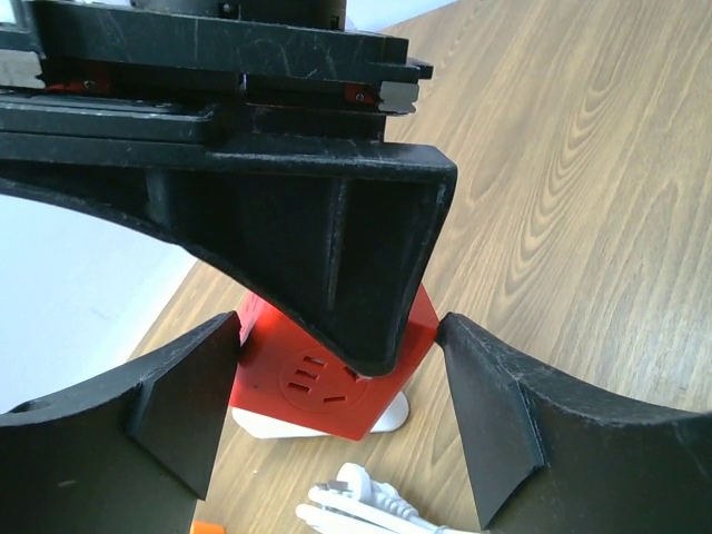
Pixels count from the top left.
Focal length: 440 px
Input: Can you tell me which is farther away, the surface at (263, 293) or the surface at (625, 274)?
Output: The surface at (625, 274) is the more distant one.
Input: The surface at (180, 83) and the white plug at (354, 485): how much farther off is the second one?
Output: Depth difference is 0.164 m.
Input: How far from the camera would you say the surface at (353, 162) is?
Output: Approximately 0.091 m.
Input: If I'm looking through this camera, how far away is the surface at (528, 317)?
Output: Approximately 0.291 m.
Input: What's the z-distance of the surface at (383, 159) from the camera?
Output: Close to 0.093 m.
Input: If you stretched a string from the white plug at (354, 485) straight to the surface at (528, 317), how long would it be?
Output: roughly 0.155 m
